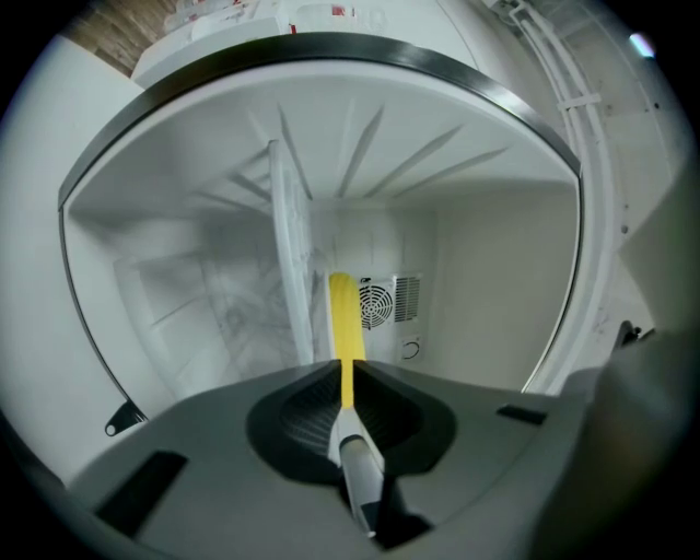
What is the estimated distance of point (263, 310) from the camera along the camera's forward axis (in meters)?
0.259

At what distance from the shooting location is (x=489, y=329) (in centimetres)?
17.9

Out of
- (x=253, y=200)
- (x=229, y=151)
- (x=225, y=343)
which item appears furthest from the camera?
(x=225, y=343)

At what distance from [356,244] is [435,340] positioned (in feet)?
0.809

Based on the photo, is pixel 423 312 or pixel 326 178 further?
pixel 423 312

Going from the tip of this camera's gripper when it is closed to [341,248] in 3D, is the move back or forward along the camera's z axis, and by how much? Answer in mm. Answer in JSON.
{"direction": "forward", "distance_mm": 141}

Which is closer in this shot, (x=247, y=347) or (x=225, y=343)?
(x=225, y=343)

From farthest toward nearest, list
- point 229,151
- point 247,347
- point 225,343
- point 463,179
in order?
point 247,347 → point 225,343 → point 463,179 → point 229,151

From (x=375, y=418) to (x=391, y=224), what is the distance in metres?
0.246

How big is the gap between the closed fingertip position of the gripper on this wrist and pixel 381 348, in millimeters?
229

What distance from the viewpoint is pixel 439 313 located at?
28.7 centimetres

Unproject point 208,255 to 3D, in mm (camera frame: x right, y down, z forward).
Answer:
(-212, -37, 203)

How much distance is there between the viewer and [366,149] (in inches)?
3.27

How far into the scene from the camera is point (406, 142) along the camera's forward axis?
7.4cm

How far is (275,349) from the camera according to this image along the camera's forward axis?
0.284 metres

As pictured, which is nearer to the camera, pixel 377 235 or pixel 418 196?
pixel 418 196

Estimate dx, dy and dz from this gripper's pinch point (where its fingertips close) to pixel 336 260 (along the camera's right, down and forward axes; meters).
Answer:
(-0.028, -0.083, 0.145)

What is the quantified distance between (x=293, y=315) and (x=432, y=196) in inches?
8.46

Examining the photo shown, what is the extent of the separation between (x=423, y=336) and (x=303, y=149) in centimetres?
36.1

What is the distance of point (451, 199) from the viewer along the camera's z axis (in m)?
0.195

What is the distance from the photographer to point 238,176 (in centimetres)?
9.3

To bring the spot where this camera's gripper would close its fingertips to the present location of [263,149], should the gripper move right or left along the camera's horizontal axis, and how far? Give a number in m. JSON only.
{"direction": "left", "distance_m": 0.054}

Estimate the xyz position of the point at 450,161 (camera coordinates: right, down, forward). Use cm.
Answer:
(7.0, -8.3, 9.0)

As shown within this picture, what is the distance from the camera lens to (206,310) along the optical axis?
0.195 meters

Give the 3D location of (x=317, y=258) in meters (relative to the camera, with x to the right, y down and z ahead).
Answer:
(-0.048, -0.033, 0.250)

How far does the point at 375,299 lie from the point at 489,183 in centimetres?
22.4

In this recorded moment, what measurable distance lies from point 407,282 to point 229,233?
305 millimetres
